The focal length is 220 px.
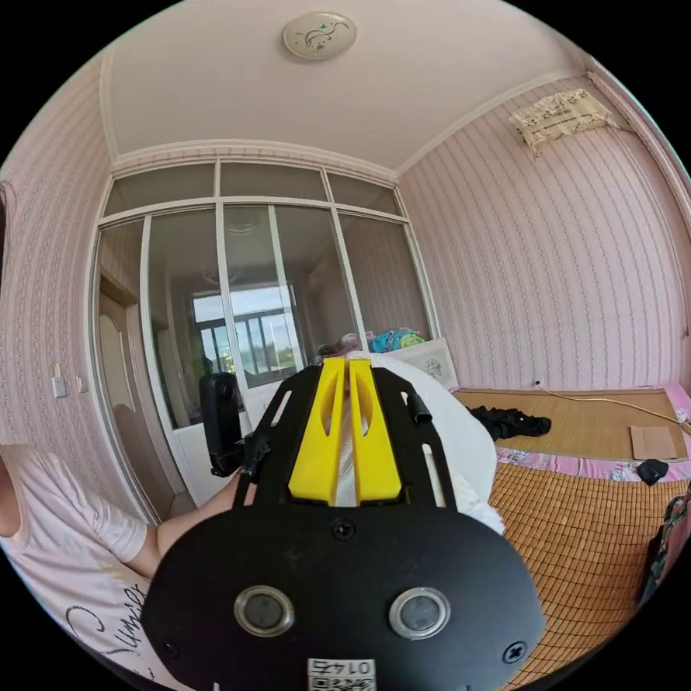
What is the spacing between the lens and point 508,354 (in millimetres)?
1433

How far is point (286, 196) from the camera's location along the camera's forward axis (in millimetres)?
1510

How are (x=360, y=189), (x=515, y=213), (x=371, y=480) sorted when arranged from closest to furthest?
(x=371, y=480) < (x=515, y=213) < (x=360, y=189)

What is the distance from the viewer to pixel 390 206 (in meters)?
1.994

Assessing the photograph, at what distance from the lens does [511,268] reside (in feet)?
4.189

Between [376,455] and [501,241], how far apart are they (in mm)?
1868

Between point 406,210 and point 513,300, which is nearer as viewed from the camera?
point 513,300

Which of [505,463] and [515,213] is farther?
[515,213]

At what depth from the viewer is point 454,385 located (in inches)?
70.71

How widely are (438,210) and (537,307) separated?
117.1cm

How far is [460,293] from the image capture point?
170.6 centimetres

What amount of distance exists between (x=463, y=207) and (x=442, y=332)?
1139mm

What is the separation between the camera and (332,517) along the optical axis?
4.4cm

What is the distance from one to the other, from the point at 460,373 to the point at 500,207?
1449mm

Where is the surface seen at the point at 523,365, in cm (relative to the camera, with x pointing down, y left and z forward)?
(13.1, -136.9, 133.7)

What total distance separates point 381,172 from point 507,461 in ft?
8.550

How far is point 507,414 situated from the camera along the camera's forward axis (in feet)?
3.320

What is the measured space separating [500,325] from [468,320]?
0.957ft

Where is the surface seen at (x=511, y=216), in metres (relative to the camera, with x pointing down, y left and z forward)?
(-0.954, -1.192, 1.147)

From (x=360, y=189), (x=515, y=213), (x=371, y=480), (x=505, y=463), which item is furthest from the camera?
(x=360, y=189)

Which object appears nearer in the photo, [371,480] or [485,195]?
[371,480]

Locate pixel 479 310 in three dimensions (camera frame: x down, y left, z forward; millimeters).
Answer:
(-303, -1103, 1593)

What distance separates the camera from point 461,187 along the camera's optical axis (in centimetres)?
139.5
